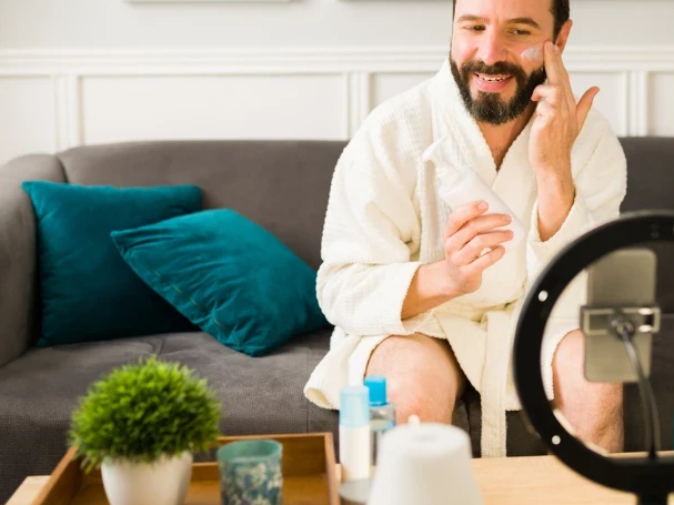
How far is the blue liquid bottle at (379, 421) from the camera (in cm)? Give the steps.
Opposite edges: (368, 376), (376, 463)
Real size ≈ 10.6 cm
Size in the image = √((376 − 368)² + (463 − 376)²) = 87 px
Focal length ≈ 1000 px
Depth = focal length × real size / size in the image = 1000 × 10.6 / 87 = 121.8 cm
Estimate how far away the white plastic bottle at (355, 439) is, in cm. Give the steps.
Opposite edges: (352, 385), (356, 480)
Real size ≈ 11.0 cm
Size in the image = √((356 − 352)² + (480 − 385)²) = 95 px
Depth = focal length × real size / size in the image = 1000 × 11.0 / 95 = 115.8 cm
